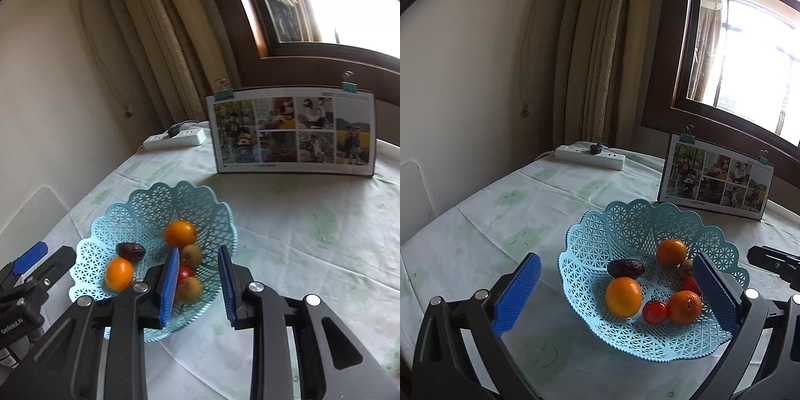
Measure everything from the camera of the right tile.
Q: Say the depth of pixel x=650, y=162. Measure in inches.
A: The camera is 20.8 in from pixel x=650, y=162.
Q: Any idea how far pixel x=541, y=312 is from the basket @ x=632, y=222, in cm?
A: I'd say 17.2 cm.
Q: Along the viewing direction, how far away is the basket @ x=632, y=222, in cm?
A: Close to 26.7 cm.
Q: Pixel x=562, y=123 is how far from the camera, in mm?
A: The depth is 783 mm.
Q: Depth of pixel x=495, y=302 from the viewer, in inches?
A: Around 2.5 in.
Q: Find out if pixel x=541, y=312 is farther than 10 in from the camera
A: no
